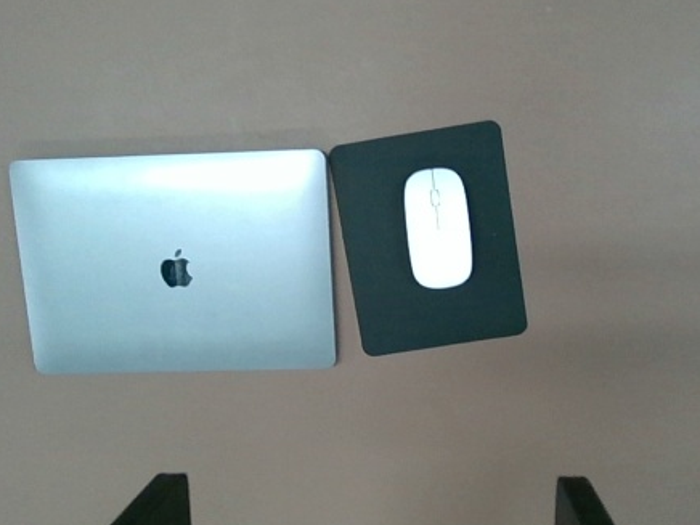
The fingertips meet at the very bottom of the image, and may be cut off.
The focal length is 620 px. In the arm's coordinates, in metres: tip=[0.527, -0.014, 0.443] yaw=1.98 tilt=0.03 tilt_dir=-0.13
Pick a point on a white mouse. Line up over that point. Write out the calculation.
White mouse: pixel (432, 195)
Going straight down, the gripper lands at: (409, 283)
Gap right in the image ≈ 0.024 m
Gap up in the image ≈ 0.085 m
Image right, in the arm's axes = (cos(yaw), sin(yaw)) = (cos(1.98), sin(1.98)) = (-0.398, 0.917)
Image up, in the arm's axes = (-sin(yaw), cos(yaw)) = (-0.917, -0.398)
Move = gap right · image right + gap up · image up = 0.024 · (-0.398, 0.917) + 0.085 · (-0.917, -0.398) = (-0.087, -0.012) m
Goal = tip + move = (0.527, -0.014) + (-0.087, -0.012) = (0.440, -0.026) m
Distance to move = √((-0.087)² + (-0.012)²) = 0.088 m
Lined up before moving (within 0.02 m)? 0.088 ≥ 0.02, so no
